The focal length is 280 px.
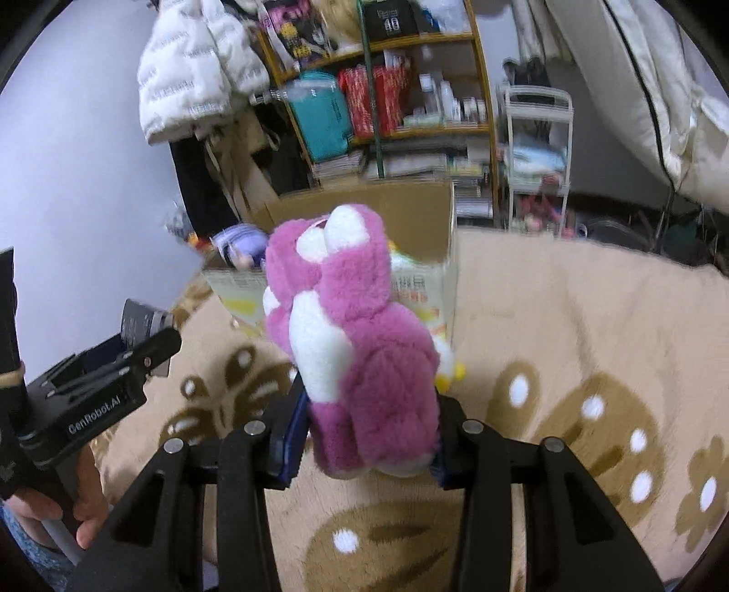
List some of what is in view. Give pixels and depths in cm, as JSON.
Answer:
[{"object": "white rack", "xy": [533, 150], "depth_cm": 63.8}, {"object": "beige rug", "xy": [570, 319], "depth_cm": 23.6}]

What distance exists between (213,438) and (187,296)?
0.346 metres

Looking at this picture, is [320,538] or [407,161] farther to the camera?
[407,161]

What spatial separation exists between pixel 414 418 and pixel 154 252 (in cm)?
131.6

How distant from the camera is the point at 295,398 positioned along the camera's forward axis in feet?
0.303

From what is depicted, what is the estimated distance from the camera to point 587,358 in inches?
7.92

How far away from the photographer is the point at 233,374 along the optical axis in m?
0.298

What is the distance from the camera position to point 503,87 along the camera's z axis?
2.143 feet

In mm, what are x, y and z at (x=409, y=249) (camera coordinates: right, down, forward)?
(56, -64, 336)

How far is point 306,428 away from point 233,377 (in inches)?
9.82

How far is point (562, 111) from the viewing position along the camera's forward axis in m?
0.451

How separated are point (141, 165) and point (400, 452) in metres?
1.353

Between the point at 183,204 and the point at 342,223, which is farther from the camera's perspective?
the point at 183,204

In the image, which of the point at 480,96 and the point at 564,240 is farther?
the point at 480,96

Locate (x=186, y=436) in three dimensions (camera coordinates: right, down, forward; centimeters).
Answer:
(-20.7, 15.6, 25.3)

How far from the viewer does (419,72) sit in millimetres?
786

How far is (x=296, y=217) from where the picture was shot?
34.8cm

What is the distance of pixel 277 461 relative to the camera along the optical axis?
0.220 ft
